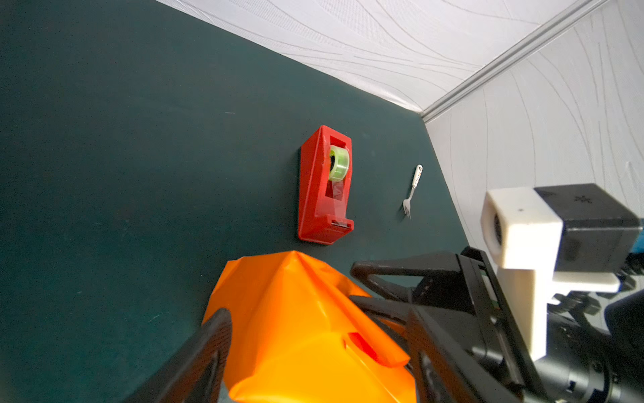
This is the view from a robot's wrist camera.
Depth of the paper seen at (296, 342) from the viewer?
a: 48 cm
b: 13 cm
c: 25 cm
d: 7 cm
b: 13 cm
Which is further into the scene, the spot at pixel (154, 244) or the fork seen at (415, 183)?
a: the spot at pixel (154, 244)
b: the fork seen at (415, 183)
b: the fork seen at (415, 183)
Please compute the straight-line distance between the red tape dispenser seen at (317, 195) and the spot at pixel (154, 244).
a: 55 cm
b: 95 cm
c: 19 cm
d: 32 cm
c: 19 cm
Depth estimate for the red tape dispenser seen at (317, 195), please.
a: 113 cm
b: 47 cm
c: 30 cm
d: 73 cm
c: 30 cm
Give me the depth of the spot at pixel (144, 166).
a: 113 cm
b: 25 cm
c: 68 cm
d: 41 cm
b: 25 cm
